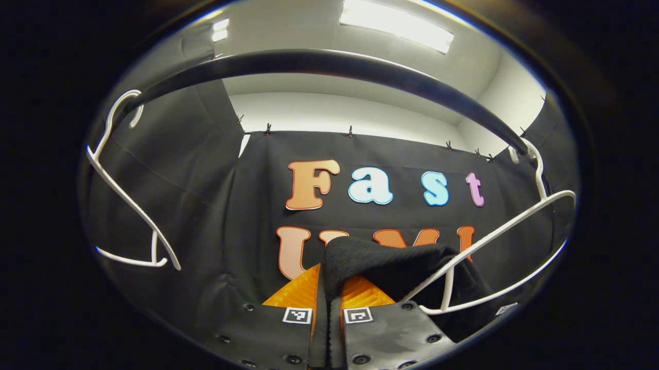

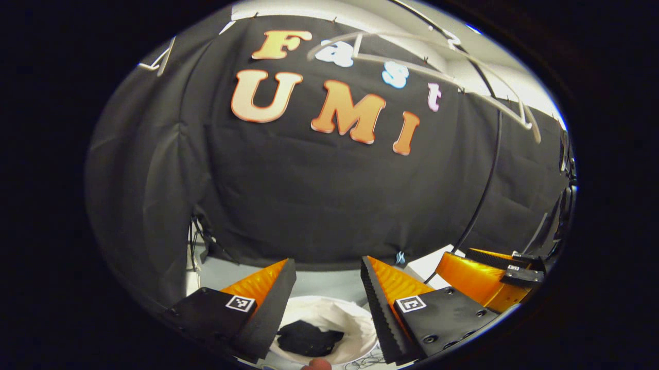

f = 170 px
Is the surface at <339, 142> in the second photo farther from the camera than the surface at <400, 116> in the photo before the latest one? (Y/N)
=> N
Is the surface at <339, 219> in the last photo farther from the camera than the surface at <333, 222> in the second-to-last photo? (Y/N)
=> Y
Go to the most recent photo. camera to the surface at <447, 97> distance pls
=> About 67.9 centimetres
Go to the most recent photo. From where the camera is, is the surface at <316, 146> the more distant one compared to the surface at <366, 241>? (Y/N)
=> N
